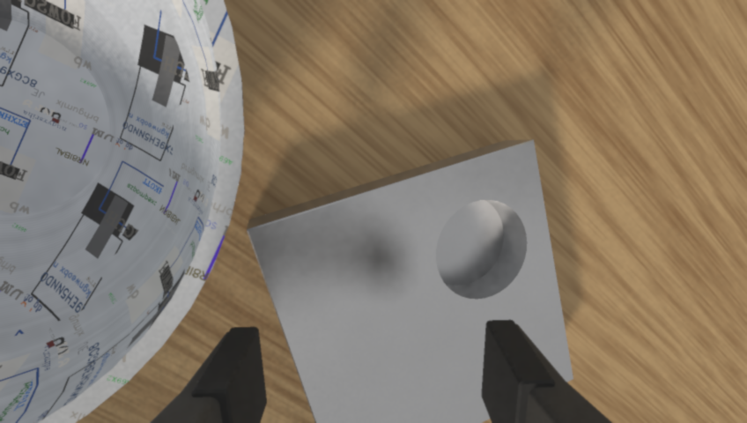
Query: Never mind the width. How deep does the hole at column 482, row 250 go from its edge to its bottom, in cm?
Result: 1.6 centimeters
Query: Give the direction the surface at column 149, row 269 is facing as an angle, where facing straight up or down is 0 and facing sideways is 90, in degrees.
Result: 59°
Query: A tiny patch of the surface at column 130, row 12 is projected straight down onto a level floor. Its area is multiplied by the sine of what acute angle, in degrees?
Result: 44°
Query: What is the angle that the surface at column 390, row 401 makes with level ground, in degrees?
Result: 0°
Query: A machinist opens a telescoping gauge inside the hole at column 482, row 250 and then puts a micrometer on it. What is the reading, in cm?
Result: 4.0 centimeters
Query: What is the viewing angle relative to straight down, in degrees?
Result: 18°
